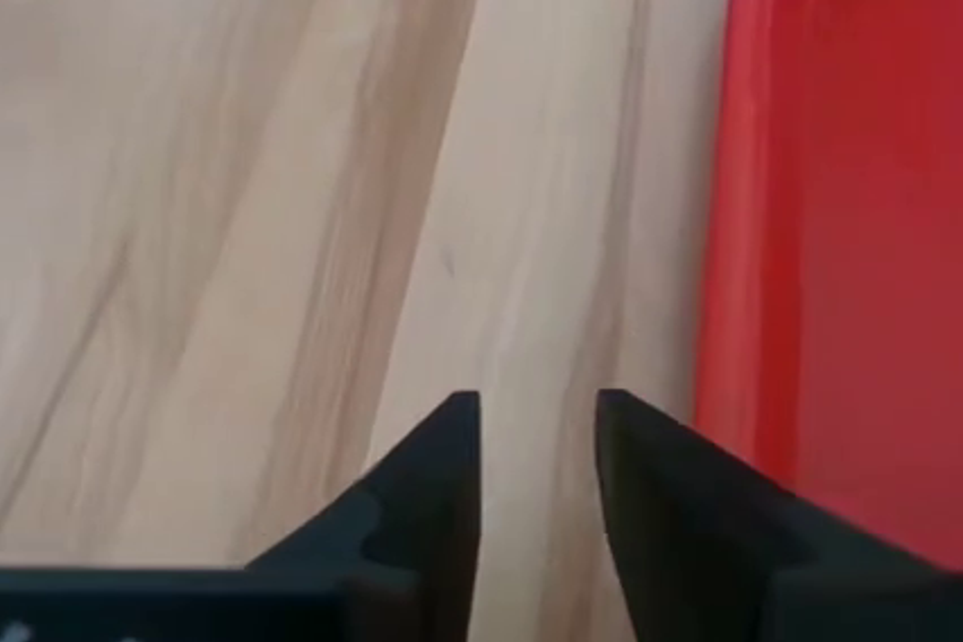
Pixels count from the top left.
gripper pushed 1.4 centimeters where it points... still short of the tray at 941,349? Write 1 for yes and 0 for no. 1
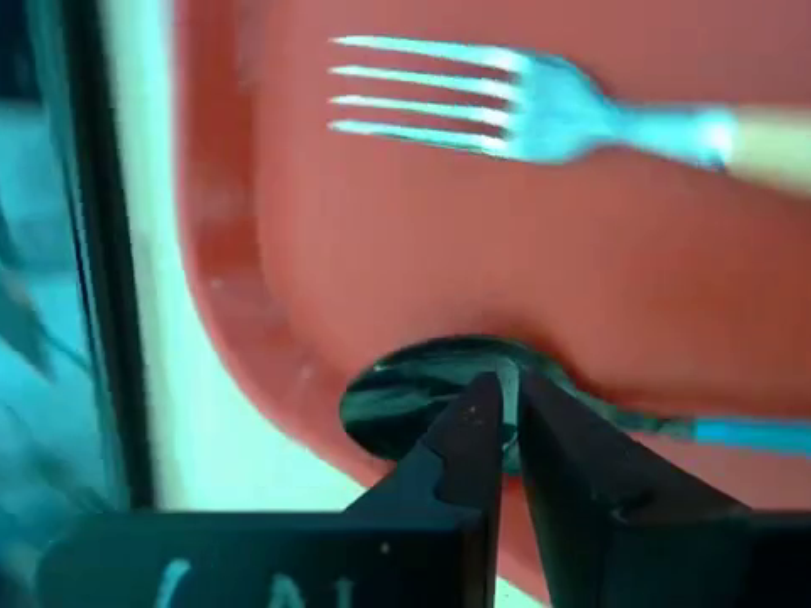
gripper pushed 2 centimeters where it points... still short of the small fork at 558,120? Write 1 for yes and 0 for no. 1
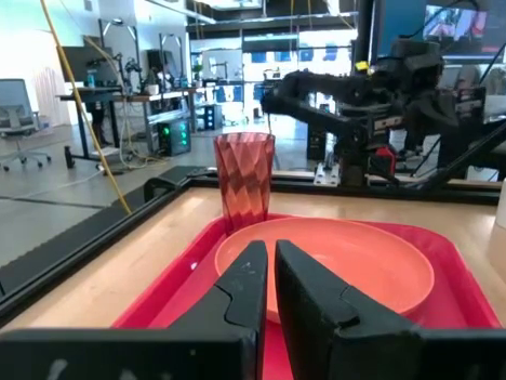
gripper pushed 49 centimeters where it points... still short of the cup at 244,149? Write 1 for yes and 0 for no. 0
